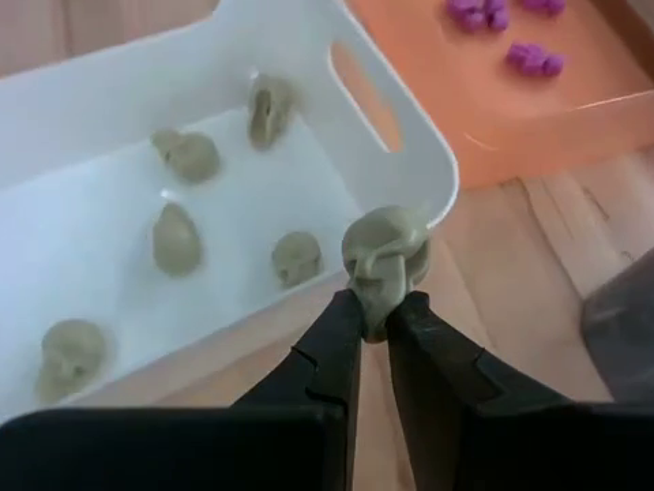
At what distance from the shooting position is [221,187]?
8.71 inches

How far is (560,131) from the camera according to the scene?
7.59 inches

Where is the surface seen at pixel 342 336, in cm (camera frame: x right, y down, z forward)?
(0.3, 1.6, 8.0)

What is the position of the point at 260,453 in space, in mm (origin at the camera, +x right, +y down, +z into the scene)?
(-5, 16, 34)

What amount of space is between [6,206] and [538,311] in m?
0.257

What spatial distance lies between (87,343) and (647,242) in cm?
27.5

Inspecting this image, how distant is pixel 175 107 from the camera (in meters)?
0.221

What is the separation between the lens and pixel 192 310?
196 mm

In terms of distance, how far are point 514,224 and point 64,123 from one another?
221 mm

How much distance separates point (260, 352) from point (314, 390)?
13.7 cm

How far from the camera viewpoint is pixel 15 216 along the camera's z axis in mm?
208

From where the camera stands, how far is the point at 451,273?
216mm

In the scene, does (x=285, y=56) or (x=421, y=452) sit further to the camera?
(x=285, y=56)

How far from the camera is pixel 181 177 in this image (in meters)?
0.216

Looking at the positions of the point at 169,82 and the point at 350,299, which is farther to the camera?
the point at 169,82

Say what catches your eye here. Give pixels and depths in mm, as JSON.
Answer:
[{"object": "beige skull", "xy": [384, 255], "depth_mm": 108}]

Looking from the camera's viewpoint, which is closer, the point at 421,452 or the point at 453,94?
the point at 421,452

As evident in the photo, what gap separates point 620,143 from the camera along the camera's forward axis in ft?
0.770
